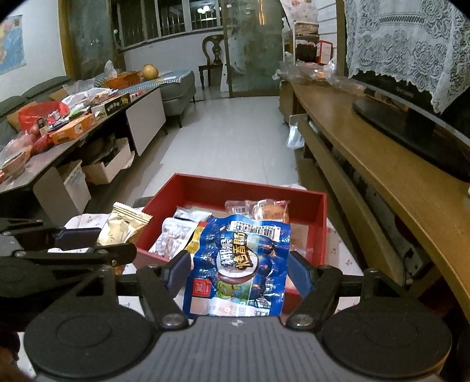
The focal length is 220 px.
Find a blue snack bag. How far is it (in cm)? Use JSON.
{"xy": [237, 276], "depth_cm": 12.8}
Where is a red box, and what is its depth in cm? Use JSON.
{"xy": [183, 190], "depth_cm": 43.0}
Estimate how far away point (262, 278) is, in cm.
12.8
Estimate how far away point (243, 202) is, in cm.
37.8
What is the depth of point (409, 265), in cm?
25.3
